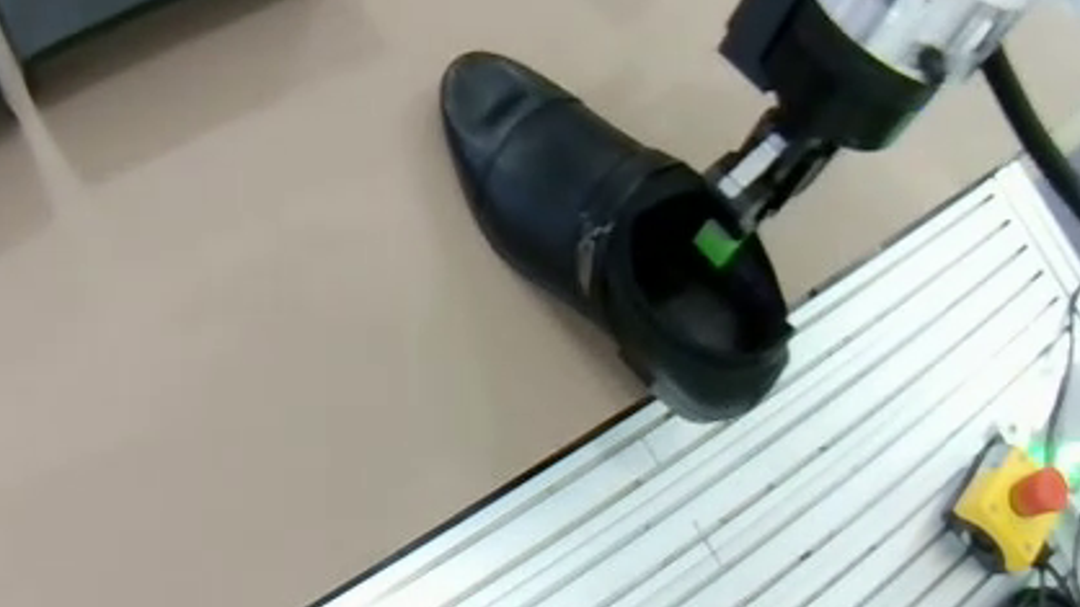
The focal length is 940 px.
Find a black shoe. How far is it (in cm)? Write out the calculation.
Location: (595, 213)
Edges: (553, 292), (671, 158)
Span in the image = √((671 − 553)² + (292 − 158)²) = 179 px
Real span ≈ 9.9 cm
Distance = focal length × real span ÷ span in the image = 940 × 9.9 ÷ 179 = 52.0 cm
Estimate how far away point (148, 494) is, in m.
0.503
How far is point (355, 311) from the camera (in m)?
0.538
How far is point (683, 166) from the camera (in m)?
0.472
